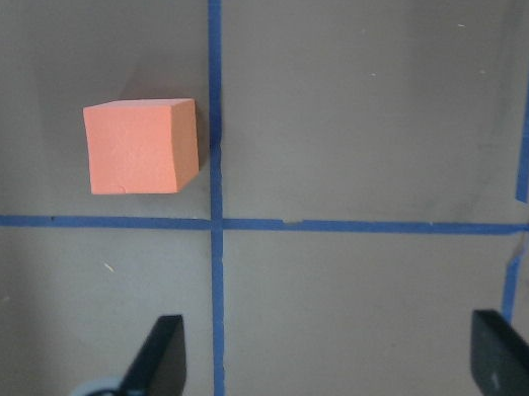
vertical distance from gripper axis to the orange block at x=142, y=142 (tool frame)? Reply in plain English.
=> To line the gripper up with the orange block at x=142, y=142 in its own frame, it must move 5.0 cm up.
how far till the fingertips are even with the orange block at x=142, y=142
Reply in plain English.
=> To be level with the orange block at x=142, y=142, the gripper must still advance 16.0 cm.
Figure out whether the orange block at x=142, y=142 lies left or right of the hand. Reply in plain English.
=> Horizontally, the orange block at x=142, y=142 is offset from the gripper to the left.
